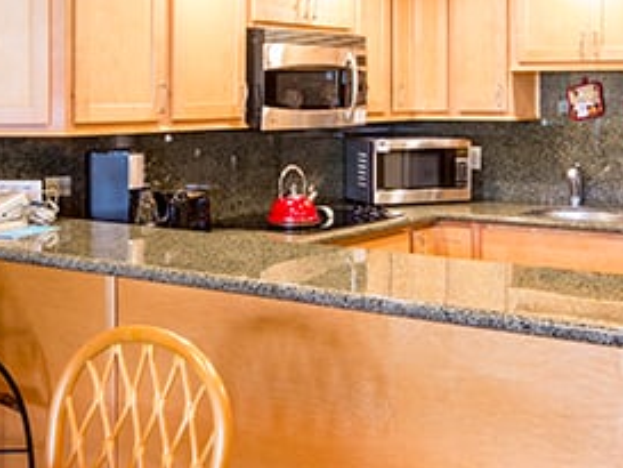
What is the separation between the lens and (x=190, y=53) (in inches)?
166

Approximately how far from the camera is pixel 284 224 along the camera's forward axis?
4629mm

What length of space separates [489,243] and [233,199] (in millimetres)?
1092

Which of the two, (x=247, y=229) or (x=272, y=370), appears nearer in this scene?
(x=272, y=370)

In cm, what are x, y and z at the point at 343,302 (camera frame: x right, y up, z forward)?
(7, -15, 261)

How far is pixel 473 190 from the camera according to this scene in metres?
5.60

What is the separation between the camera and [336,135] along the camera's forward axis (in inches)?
220

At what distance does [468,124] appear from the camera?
5.69m

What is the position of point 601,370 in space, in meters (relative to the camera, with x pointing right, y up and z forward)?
(0.57, -0.27, 2.29)

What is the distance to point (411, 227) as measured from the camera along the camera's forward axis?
492 centimetres

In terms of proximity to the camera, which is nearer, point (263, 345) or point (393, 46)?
point (263, 345)

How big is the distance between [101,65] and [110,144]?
0.68 meters

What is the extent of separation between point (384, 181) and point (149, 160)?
110 centimetres

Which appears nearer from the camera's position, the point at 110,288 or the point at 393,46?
the point at 110,288

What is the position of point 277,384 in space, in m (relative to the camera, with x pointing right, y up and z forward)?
(-0.08, -0.36, 2.83)

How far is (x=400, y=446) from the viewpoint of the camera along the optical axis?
2618 millimetres

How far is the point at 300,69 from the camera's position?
464cm

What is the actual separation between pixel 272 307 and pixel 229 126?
174cm

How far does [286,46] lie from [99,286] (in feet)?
5.49

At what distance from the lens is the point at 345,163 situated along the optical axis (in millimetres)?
5460

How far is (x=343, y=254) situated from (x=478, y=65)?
2.34 m
